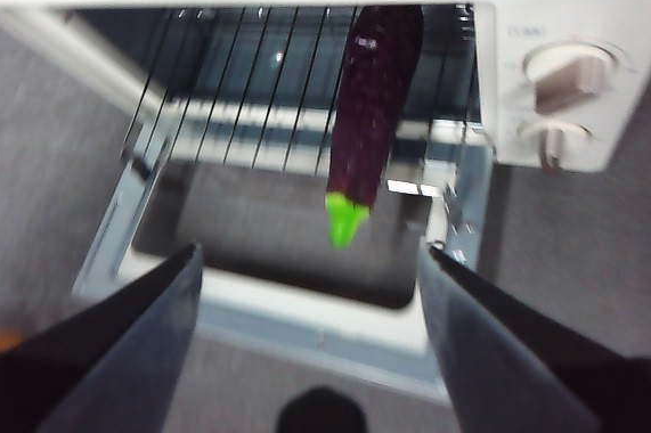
### I want to know how far the eggplant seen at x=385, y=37 is from the camera.
a: 30.6 cm
b: 15.2 cm
c: 3.7 cm
d: 7.5 cm
a

### What planar move lines the claw up with the eggplant, no forward motion?
a: 4.3 cm to the left, 2.9 cm up
b: 4.3 cm to the left, 2.9 cm down
c: 4.3 cm to the right, 2.9 cm up
d: 4.3 cm to the right, 2.9 cm down
c

